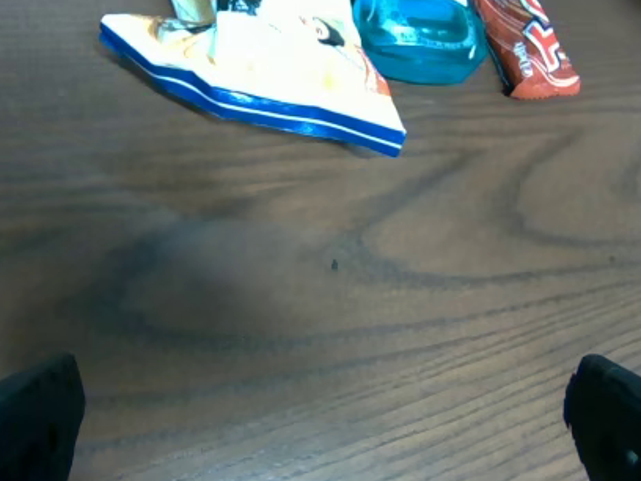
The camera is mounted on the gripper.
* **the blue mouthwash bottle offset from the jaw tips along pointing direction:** 21.5 cm
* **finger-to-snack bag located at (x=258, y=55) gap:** 16.2 cm
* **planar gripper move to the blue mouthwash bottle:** right: 5.1 cm / up: 4.0 cm
